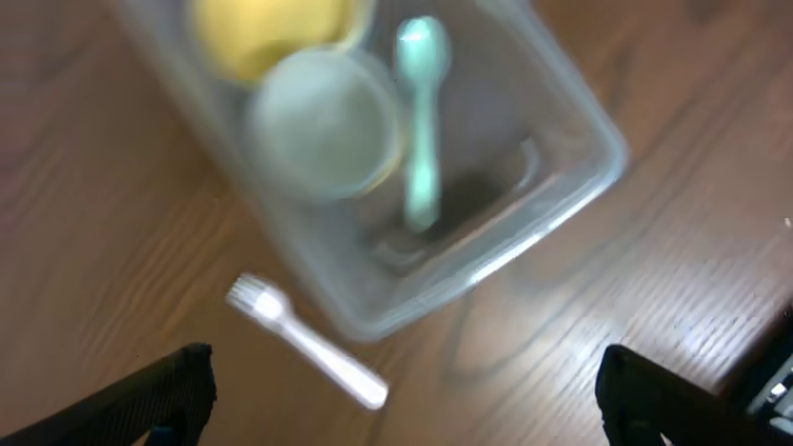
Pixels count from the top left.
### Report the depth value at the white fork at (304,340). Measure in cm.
about 34.5cm

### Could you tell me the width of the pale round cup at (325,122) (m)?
about 0.078m

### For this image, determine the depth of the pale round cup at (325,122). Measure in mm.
about 207mm

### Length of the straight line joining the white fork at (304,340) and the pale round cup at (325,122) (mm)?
about 210mm

